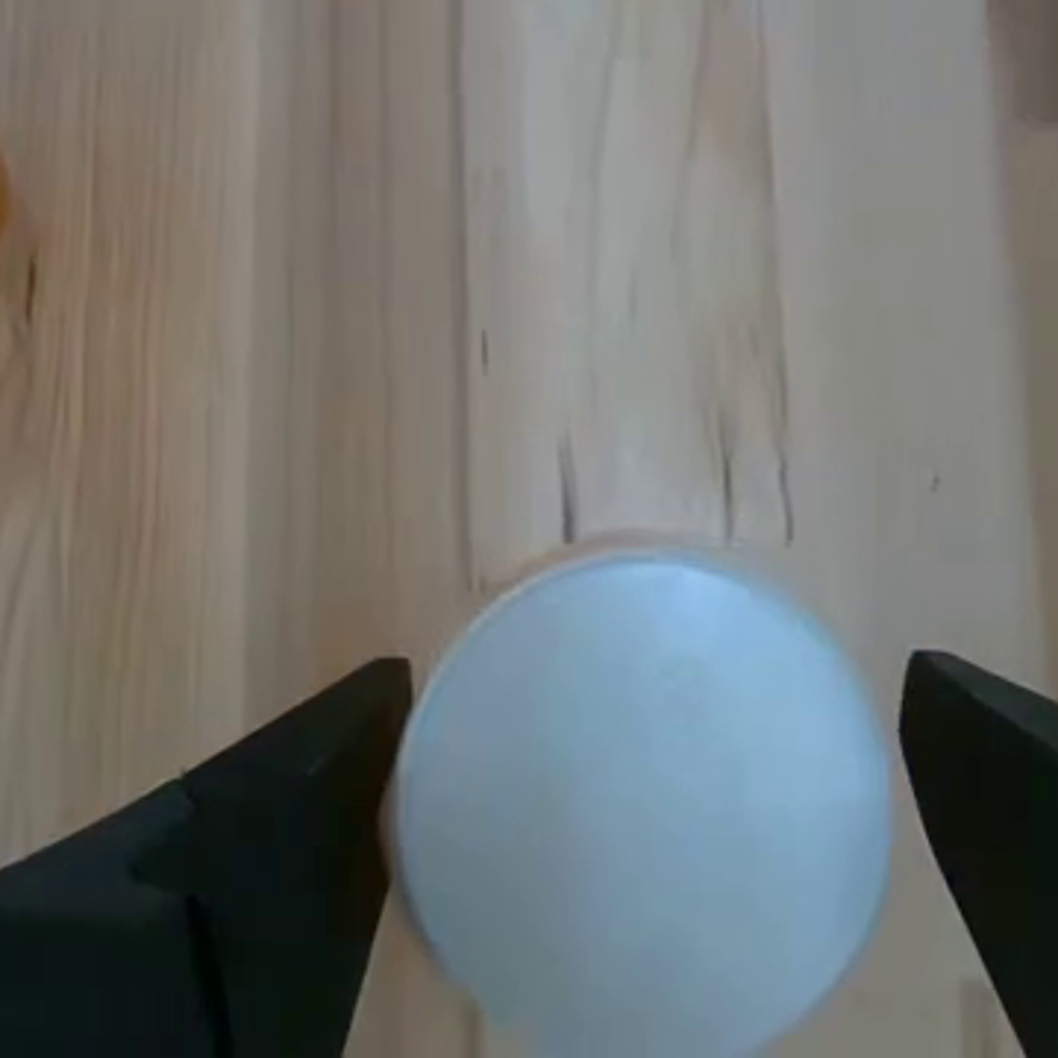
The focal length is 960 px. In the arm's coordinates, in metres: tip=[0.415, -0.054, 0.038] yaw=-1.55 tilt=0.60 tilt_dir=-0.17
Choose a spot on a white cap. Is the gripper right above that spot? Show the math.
White cap: at (648, 750)
Spot straight below the gripper: (670, 700)
Error right in the image ≈ -0.008 m
Error up in the image ≈ -0.006 m
Image right, in the arm's axes = (cos(yaw), sin(yaw)) = (cos(-1.55), sin(-1.55)) = (0.021, -1.000)
Image up, in the arm's axes = (-sin(yaw), cos(yaw)) = (1.000, 0.021)
Move = error right * image right + error up * image up = -0.008 * (0.021, -1.000) + (-0.006) * (1.000, 0.021) = (-0.006, 0.008) m
Target = tip + move = (0.415, -0.054) + (-0.006, 0.008) = (0.409, -0.046) m
Distance to move = sqrt((-0.006)^2 + 0.008^2) = 0.010 m
Lined up (within 0.02 m)? 0.010 < 0.02, so yes
